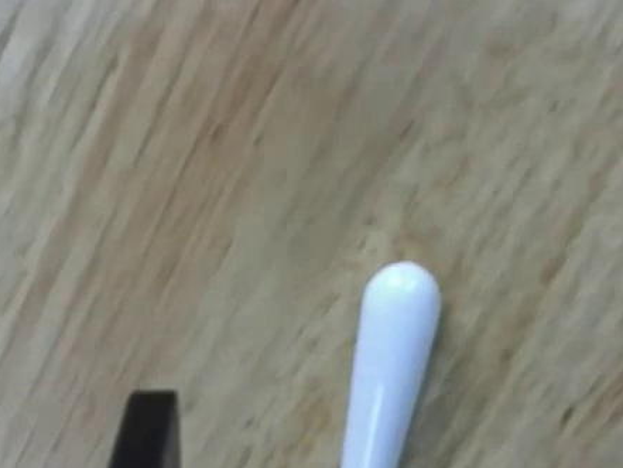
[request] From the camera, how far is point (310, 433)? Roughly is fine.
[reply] roughly 20 cm
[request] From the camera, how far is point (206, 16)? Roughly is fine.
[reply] roughly 18 cm
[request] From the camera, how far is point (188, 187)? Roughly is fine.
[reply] roughly 18 cm
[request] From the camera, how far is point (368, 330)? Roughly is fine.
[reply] roughly 18 cm
